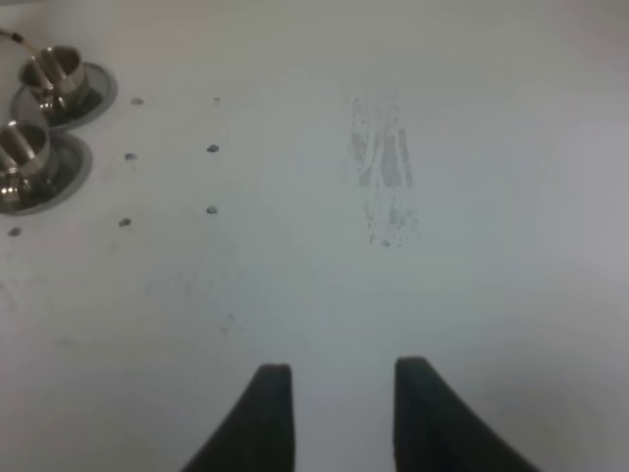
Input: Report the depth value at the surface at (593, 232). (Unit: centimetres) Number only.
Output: 43.7
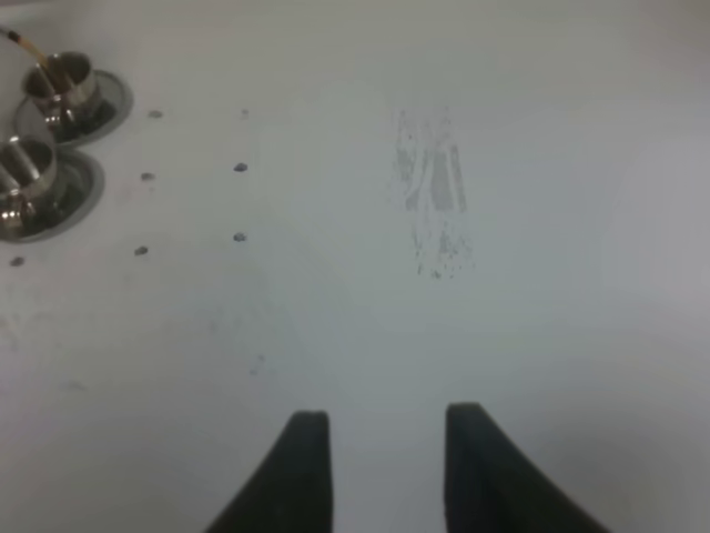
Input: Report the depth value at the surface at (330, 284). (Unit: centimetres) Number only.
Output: 45.4
